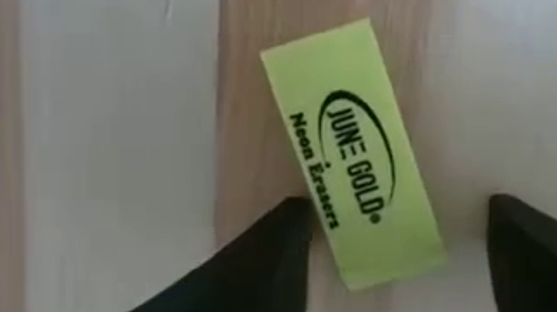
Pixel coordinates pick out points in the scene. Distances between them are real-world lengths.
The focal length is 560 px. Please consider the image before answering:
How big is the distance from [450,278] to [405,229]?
0.048 ft

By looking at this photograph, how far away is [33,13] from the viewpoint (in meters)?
0.09

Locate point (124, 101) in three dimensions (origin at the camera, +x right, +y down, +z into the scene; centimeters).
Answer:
(-2.4, -0.9, 9.0)

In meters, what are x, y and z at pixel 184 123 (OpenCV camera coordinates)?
(-0.014, -0.005, 0.090)

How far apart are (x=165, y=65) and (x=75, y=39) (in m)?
0.01

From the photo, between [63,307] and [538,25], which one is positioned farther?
[63,307]

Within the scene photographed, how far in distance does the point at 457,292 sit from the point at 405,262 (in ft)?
0.04

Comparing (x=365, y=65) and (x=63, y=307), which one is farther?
(x=63, y=307)

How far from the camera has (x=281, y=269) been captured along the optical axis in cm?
8.1

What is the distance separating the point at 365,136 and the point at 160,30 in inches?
1.37

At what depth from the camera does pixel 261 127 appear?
0.09 meters

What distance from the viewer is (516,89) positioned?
3.29 inches

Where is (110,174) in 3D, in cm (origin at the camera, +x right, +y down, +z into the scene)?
(-2.6, 0.3, 9.4)

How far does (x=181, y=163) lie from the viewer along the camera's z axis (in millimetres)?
92

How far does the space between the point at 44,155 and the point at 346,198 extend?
4.8 cm

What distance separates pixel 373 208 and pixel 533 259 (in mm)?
24

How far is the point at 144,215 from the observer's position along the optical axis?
9.5cm

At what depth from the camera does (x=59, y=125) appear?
0.09 meters

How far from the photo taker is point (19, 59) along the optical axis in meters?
0.09

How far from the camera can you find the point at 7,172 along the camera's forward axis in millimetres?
95
